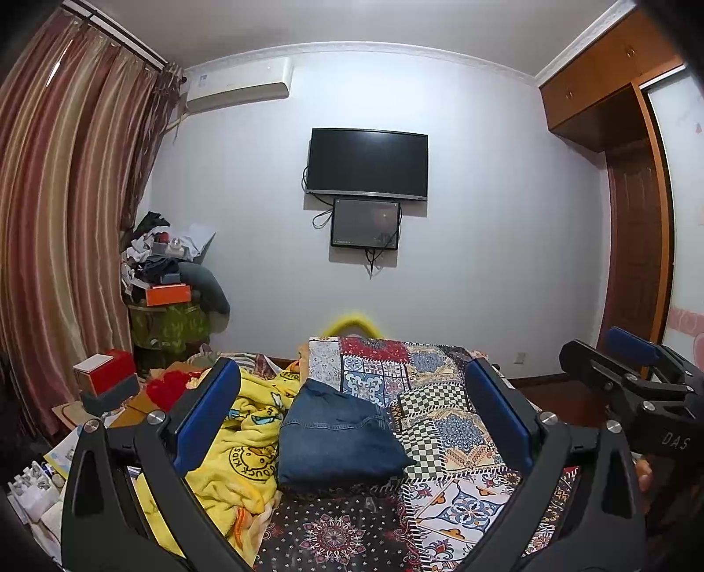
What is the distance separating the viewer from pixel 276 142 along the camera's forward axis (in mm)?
1568

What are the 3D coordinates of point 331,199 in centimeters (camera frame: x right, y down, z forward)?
(-13.4, -52.0, 160.7)

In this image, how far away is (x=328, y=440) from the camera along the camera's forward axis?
449mm

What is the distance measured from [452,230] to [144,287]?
189.2cm

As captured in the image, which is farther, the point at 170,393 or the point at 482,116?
the point at 482,116

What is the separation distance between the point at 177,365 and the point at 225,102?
1.826 m

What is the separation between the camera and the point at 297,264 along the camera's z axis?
1.667m

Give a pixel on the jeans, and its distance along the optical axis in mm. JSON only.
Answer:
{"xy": [339, 436], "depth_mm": 468}

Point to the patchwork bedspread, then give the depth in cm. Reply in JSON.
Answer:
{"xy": [445, 423], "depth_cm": 55.4}

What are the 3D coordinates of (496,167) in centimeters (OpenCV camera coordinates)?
(97.1, -79.4, 153.6)

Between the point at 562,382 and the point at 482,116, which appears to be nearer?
the point at 482,116

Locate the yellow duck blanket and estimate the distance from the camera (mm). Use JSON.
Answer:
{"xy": [247, 436], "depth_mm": 484}

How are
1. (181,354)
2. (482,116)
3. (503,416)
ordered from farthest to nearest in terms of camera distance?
(482,116) > (181,354) > (503,416)

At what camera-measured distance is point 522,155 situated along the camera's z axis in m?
1.511

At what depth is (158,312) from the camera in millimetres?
1234

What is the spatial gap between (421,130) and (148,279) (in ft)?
6.338

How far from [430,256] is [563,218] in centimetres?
116.7

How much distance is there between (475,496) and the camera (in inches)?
13.08

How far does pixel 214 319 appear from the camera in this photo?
1.728 m

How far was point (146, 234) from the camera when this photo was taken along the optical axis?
1469 mm
